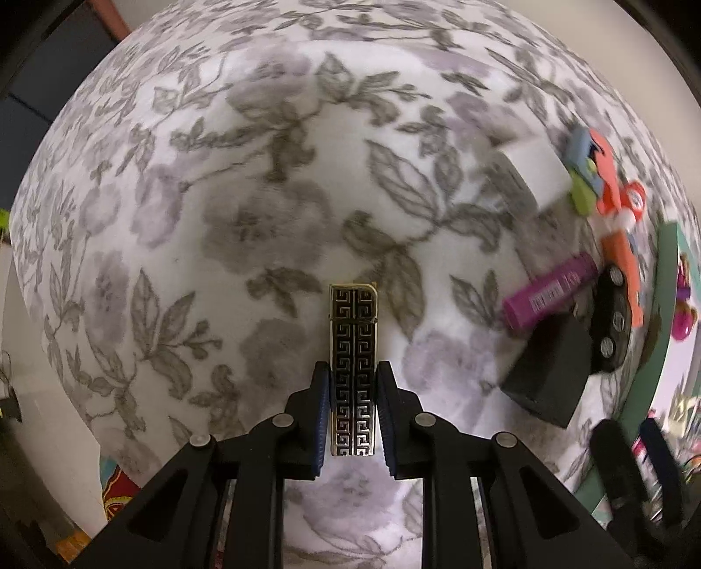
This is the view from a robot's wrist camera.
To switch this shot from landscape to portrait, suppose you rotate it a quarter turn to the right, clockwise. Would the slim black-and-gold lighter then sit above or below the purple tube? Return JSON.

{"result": "above"}

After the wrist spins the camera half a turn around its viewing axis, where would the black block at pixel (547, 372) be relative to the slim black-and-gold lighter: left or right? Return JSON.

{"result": "left"}

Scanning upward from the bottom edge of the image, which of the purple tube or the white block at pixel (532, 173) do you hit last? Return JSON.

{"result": "the white block"}

